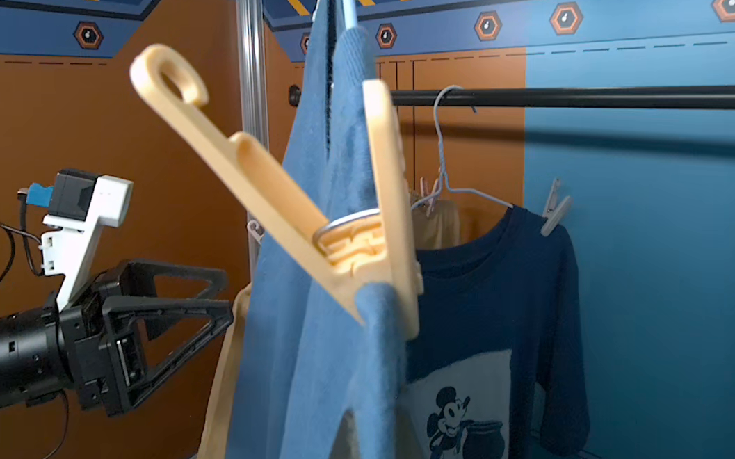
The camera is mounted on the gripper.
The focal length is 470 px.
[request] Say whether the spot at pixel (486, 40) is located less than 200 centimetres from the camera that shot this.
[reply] Yes.
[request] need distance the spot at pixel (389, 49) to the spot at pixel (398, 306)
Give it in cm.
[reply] Approximately 80.8 centimetres.
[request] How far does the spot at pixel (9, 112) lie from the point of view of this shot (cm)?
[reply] Approximately 70.0 centimetres.
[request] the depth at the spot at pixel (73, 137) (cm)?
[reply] Approximately 77.4 centimetres.
